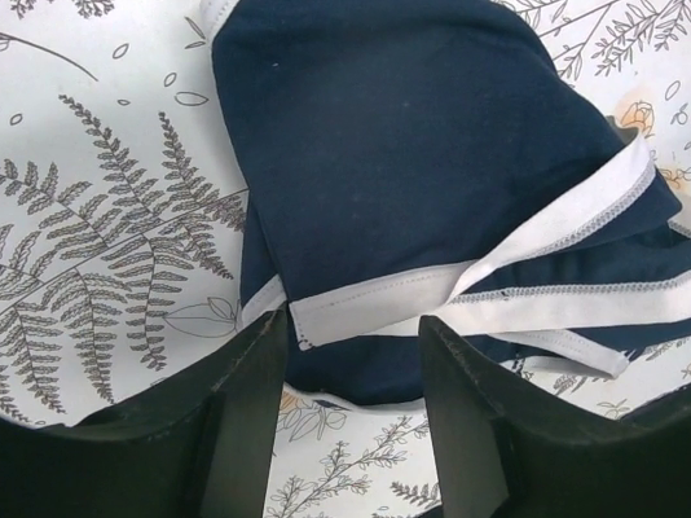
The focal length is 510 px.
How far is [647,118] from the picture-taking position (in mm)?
205

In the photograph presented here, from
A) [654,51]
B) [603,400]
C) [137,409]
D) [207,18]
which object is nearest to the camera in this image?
[137,409]

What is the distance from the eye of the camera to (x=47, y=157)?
0.158 meters

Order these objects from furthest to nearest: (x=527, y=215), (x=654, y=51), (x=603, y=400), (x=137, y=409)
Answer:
(x=603, y=400), (x=654, y=51), (x=527, y=215), (x=137, y=409)

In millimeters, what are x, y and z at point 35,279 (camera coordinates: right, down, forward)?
(-103, 7, 170)

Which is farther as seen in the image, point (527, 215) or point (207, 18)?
point (527, 215)

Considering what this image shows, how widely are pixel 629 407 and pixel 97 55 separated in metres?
0.288

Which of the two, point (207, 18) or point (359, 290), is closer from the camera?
point (207, 18)

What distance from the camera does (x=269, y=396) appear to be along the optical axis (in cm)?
12.5

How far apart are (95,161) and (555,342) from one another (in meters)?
0.166

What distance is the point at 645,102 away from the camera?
0.202 meters

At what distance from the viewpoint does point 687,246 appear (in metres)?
0.162

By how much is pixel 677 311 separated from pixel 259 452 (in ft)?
0.455

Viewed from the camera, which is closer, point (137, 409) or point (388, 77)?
point (137, 409)

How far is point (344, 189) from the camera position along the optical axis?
0.519ft

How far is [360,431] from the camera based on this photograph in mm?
226

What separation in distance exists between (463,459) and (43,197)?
0.486ft

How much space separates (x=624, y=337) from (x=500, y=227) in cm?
6.2

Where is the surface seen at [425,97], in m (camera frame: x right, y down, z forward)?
(0.024, -0.048, 0.151)

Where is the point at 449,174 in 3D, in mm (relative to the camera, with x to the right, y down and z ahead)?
(32, -26, 158)

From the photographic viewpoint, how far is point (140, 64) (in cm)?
15.5

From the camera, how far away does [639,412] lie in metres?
0.268

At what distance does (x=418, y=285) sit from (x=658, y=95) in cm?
13.4
